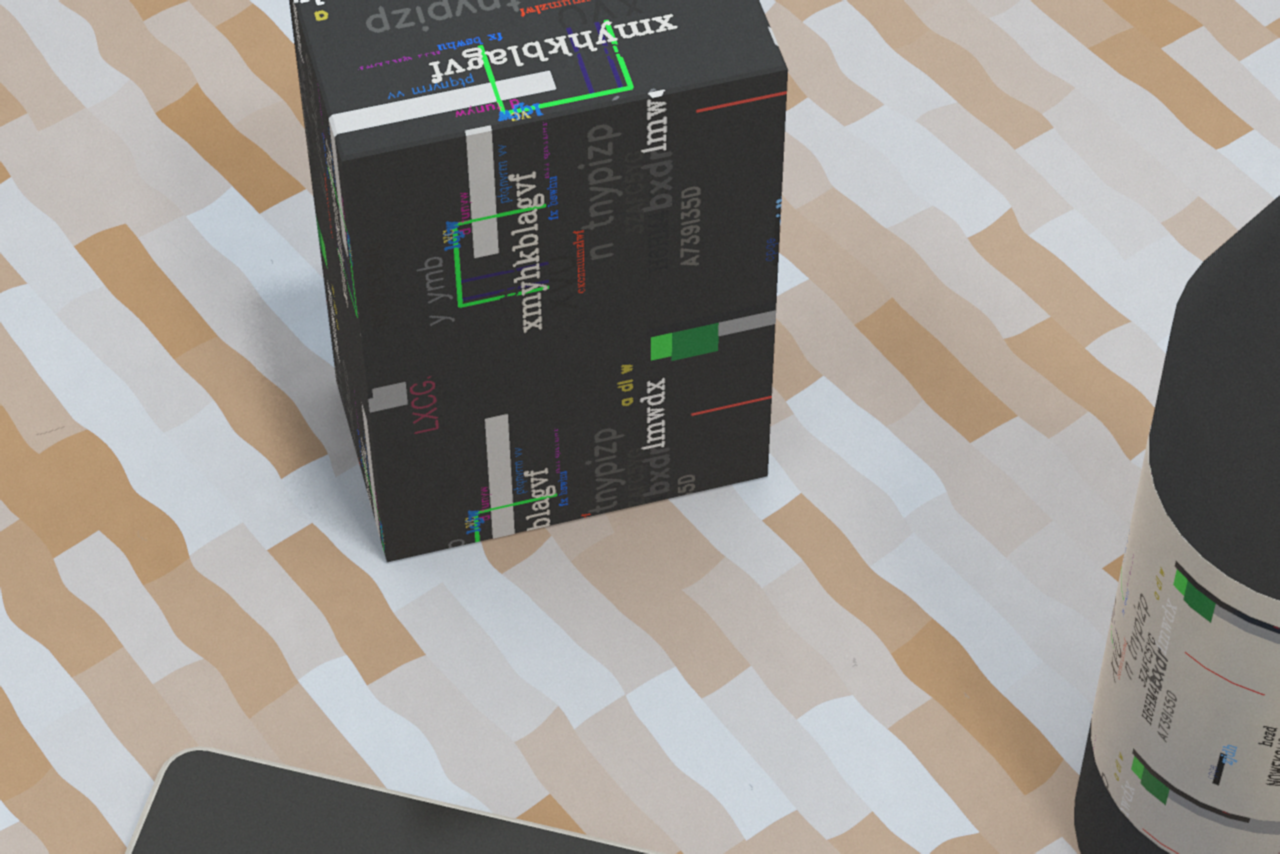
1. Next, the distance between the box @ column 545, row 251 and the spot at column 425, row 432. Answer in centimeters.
6.7
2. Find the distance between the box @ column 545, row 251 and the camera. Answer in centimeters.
76.6
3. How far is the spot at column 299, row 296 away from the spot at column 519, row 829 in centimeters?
18.5
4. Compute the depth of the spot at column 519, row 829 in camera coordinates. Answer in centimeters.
79.1
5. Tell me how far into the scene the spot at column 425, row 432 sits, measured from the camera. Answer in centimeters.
80.8
